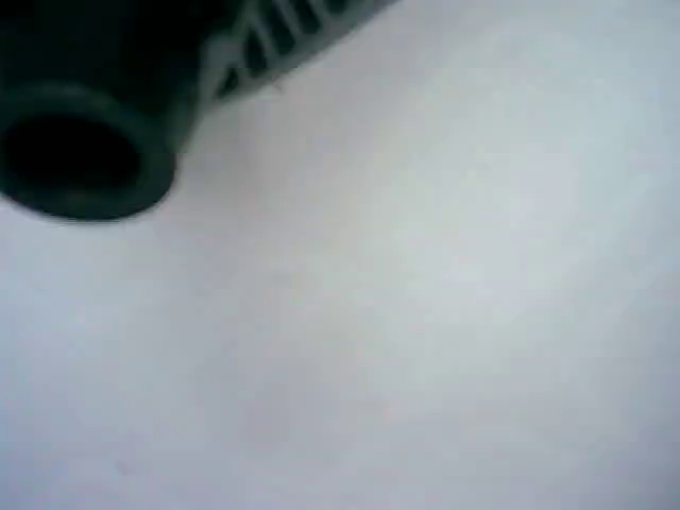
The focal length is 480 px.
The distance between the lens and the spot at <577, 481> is 0.211 metres.
